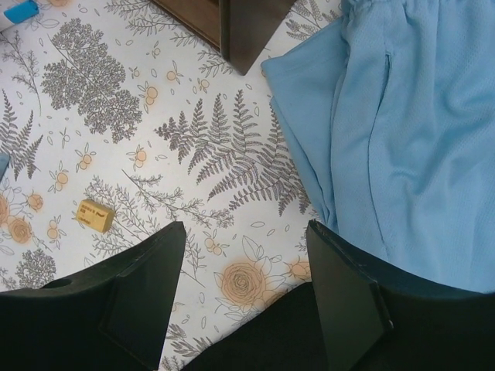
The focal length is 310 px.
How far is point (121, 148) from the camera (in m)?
0.294
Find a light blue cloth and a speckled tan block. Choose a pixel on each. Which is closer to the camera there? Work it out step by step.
Light blue cloth: pixel (384, 100), depth ~ 20.6 cm
Speckled tan block: pixel (93, 214), depth ~ 29.2 cm
Depths: 20.6 < 29.2
Closer: light blue cloth
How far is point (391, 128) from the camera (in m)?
0.214
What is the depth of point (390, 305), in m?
0.063
